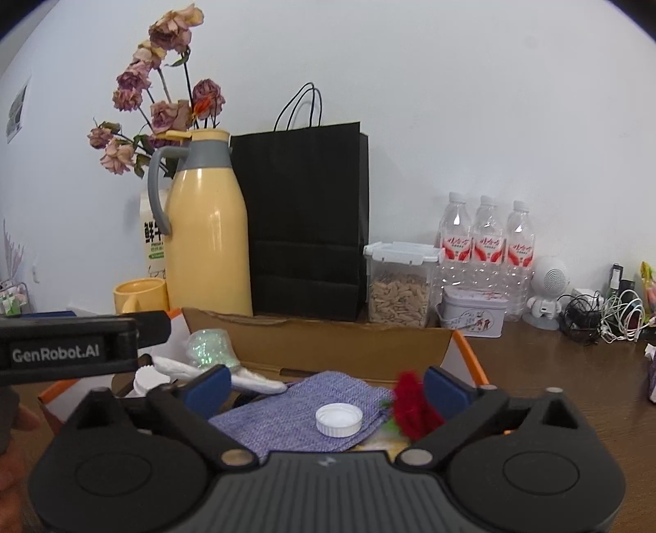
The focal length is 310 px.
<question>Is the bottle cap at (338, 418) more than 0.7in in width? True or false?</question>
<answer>True</answer>
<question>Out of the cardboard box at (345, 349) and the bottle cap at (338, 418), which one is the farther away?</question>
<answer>The cardboard box</answer>
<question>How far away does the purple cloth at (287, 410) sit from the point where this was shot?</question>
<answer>8.0in</answer>
